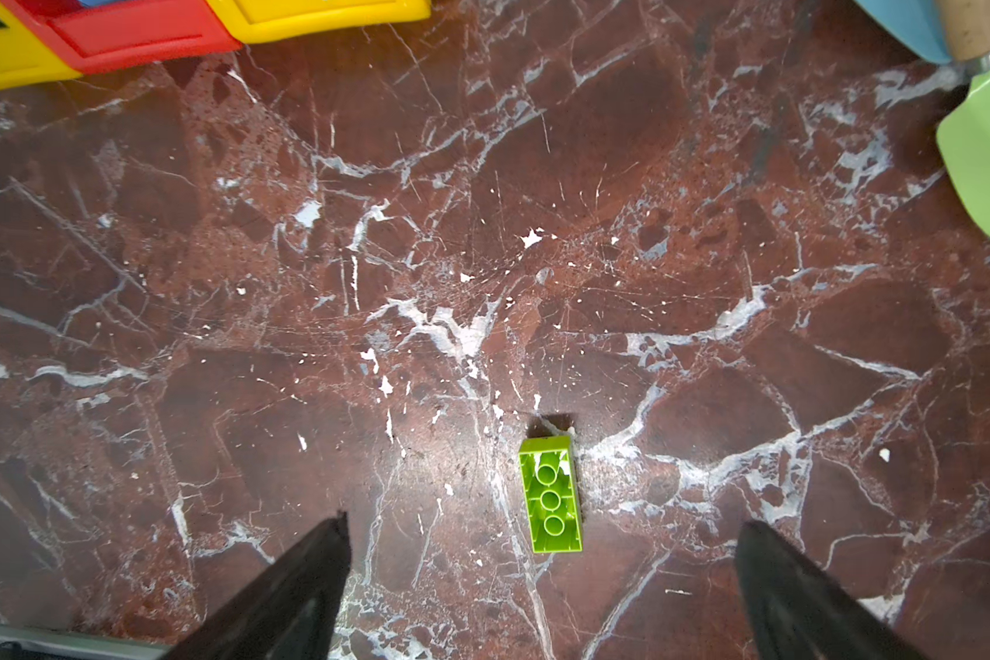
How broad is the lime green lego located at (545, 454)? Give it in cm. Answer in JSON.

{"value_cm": 3.2}

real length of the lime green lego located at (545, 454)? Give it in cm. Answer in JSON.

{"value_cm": 6.9}

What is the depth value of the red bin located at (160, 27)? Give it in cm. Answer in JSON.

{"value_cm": 23.2}

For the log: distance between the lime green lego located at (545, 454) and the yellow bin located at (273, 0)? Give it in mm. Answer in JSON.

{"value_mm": 290}

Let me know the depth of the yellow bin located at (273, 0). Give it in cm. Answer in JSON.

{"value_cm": 21.6}

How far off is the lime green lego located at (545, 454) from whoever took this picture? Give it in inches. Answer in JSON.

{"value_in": 10.0}

